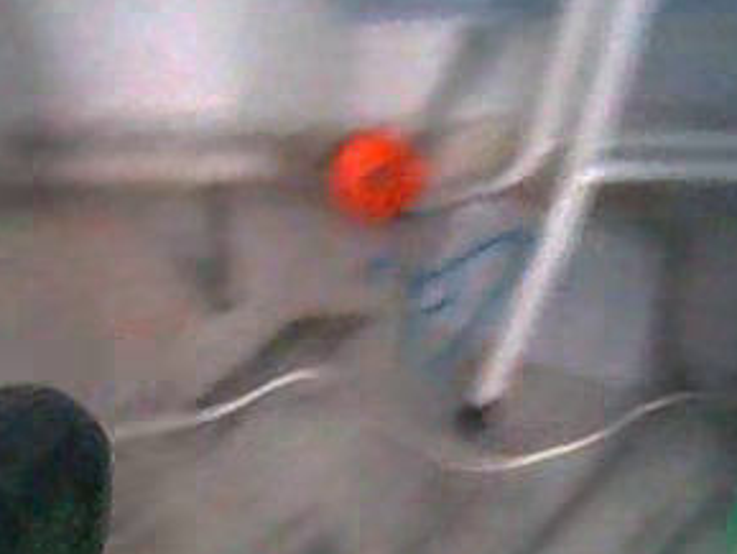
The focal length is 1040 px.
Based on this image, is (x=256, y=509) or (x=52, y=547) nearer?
(x=52, y=547)

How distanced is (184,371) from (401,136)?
0.317 metres

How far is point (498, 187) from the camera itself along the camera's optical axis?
957mm

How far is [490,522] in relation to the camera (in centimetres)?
85.3

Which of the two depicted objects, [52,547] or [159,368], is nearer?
[52,547]

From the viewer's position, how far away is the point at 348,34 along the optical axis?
3.108 ft

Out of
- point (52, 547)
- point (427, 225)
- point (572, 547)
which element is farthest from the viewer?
point (427, 225)

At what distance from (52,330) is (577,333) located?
487 millimetres

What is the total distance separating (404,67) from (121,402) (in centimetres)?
39.8

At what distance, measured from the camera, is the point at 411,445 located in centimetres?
89.7

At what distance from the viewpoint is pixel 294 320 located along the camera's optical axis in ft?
3.211

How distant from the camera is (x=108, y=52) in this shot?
952 millimetres

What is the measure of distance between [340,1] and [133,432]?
0.398 meters

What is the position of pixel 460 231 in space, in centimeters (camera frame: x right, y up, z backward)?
(9.2, 4.4, -105.1)

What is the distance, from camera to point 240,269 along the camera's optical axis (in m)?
1.016

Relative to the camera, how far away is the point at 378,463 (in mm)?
885

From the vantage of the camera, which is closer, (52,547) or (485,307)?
(52,547)

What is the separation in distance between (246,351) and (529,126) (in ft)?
1.051

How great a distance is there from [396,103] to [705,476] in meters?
0.447

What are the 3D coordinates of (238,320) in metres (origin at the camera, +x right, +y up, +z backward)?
(-0.122, -0.042, -0.976)

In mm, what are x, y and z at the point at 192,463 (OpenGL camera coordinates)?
(-150, -159, -878)

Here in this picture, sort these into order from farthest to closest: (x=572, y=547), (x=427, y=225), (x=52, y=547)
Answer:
(x=427, y=225) → (x=572, y=547) → (x=52, y=547)

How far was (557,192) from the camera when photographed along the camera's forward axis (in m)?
0.865
